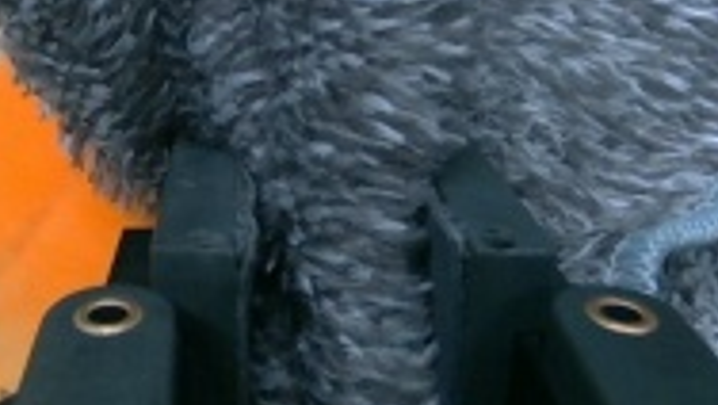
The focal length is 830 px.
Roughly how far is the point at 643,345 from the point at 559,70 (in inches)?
1.57

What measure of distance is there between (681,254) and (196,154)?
6.3 cm

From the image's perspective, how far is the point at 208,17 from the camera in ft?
0.29

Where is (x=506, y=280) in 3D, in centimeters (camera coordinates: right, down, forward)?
(1.3, 0.7, 7.9)

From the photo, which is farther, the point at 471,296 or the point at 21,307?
the point at 21,307

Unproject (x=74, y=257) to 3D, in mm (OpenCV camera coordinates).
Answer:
(-38, 7, 107)

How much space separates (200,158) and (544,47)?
42mm

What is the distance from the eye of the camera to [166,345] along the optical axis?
6.6 cm

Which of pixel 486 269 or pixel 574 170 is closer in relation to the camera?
pixel 486 269

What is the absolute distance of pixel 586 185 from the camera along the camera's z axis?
10.6cm

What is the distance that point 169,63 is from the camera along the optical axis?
89 millimetres

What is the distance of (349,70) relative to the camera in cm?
8.4

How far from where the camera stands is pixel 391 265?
8.8cm

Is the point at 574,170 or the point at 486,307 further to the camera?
the point at 574,170

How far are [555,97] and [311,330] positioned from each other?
0.04 m

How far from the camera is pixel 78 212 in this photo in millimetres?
107

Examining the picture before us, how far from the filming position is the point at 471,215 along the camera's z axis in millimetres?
83

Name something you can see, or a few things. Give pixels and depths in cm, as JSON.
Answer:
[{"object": "grey fuzzy cloth", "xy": [395, 55], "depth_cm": 8.4}]
